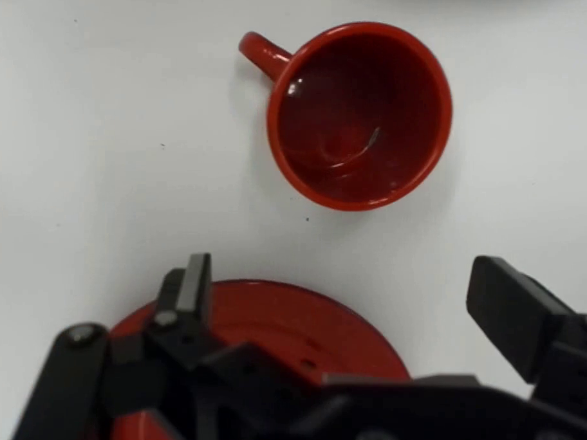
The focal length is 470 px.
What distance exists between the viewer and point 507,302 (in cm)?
14.6

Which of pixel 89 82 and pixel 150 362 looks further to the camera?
pixel 89 82

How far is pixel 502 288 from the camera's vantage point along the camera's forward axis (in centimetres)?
14.9

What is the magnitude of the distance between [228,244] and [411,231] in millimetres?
127

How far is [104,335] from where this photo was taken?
0.104 m

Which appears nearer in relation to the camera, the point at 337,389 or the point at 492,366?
the point at 337,389

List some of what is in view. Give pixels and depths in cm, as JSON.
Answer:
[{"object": "cup", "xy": [360, 121], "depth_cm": 31.1}]

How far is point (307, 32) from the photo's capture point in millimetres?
293

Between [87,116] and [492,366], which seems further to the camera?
[492,366]

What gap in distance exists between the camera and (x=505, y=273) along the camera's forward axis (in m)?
0.148

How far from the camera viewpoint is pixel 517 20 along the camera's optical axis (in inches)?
12.09

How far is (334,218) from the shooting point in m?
0.326

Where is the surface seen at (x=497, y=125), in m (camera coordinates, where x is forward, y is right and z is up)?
(0.323, 0.133, 0.062)

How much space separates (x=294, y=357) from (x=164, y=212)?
134mm

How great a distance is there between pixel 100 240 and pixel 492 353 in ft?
0.972

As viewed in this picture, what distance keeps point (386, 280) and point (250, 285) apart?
99 mm

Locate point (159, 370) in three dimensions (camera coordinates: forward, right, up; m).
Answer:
(0.109, -0.032, -0.035)

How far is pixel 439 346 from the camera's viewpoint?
362mm
